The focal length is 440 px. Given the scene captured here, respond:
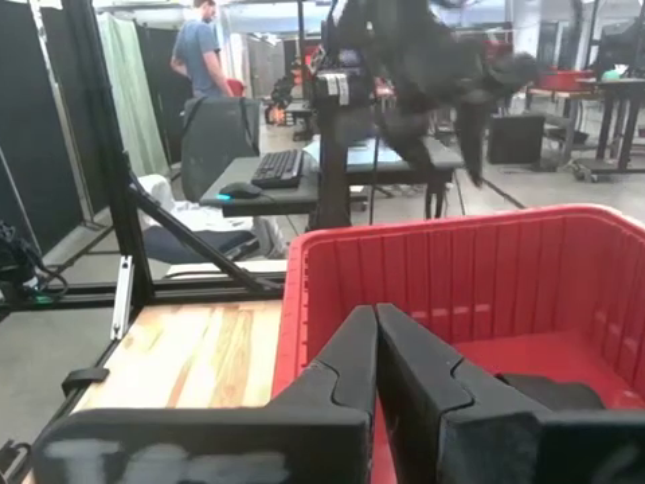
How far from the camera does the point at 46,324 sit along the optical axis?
2.545 metres

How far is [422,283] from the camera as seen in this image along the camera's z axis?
2.013 feet

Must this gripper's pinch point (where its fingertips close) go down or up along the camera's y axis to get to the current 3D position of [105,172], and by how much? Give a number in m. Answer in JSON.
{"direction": "up", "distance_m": 0.139}

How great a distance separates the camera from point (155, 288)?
2.916 ft

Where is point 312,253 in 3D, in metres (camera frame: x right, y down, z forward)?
(-0.013, 0.015, 0.576)

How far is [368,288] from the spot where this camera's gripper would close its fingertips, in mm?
509

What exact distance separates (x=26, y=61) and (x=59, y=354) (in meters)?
2.391

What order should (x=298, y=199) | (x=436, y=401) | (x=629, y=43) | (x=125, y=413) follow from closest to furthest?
(x=125, y=413), (x=436, y=401), (x=298, y=199), (x=629, y=43)

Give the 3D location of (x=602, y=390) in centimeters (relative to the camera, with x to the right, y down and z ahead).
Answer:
(35.2, 18.6, 53.3)

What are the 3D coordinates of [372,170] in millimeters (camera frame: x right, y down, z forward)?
(145, -206, 1251)

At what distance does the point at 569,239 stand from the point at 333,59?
1.351 feet

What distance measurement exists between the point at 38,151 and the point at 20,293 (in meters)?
3.111

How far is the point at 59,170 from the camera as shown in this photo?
11.924 ft

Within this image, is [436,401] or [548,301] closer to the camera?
[436,401]

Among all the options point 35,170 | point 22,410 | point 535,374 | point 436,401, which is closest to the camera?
point 436,401

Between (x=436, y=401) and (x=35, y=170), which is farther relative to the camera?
(x=35, y=170)

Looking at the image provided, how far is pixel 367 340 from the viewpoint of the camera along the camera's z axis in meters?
0.082

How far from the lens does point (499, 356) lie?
609 mm

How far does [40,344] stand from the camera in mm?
2341

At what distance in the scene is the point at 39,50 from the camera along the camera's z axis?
3.468 metres

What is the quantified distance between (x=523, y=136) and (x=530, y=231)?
15.311 ft

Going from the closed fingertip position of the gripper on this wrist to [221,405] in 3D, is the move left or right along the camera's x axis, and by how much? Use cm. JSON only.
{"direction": "left", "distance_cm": 15.3}

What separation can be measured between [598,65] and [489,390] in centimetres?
582.5

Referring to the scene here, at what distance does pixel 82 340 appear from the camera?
2.354 m

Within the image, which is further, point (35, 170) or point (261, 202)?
point (35, 170)

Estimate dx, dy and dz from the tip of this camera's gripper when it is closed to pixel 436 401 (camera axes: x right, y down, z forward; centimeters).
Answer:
(0.3, 0.3, -4.7)

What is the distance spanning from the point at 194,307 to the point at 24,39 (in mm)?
3579
